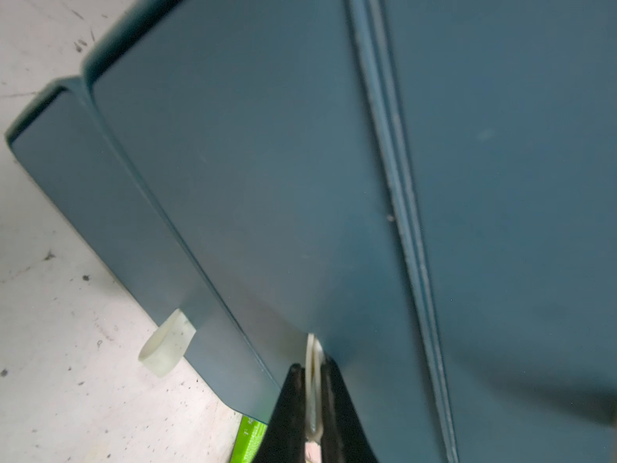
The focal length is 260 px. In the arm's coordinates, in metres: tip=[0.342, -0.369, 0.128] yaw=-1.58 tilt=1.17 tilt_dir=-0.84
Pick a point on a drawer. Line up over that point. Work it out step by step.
Drawer: at (253, 171)
Where the gripper would land: (315, 379)
Gap right in the picture: about -0.048 m
Gap up in the picture: about 0.055 m
Picture right, in the arm's axes = (cos(yaw), sin(yaw)) = (cos(-1.58), sin(-1.58)) = (-0.009, -1.000)
Picture up, in the arm's axes = (-sin(yaw), cos(yaw)) = (1.000, -0.009)
Move = gap right * picture right + gap up * picture up = -0.048 * (-0.009, -1.000) + 0.055 * (1.000, -0.009) = (0.055, 0.048) m
Target = tip + move = (0.342, -0.369) + (0.055, 0.048) = (0.397, -0.321) m
Distance to move = sqrt(0.055^2 + 0.048^2) = 0.073 m
Lined up already (within 0.02 m)? 0.073 >= 0.02, so no
